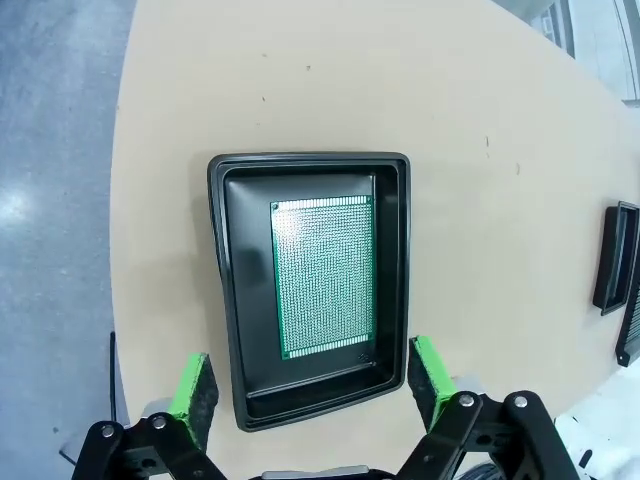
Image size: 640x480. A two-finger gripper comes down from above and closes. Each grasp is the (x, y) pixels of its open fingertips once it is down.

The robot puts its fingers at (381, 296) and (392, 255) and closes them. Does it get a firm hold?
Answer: No

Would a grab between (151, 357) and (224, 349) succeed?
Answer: No

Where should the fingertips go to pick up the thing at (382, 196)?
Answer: [[193, 334], [266, 326]]

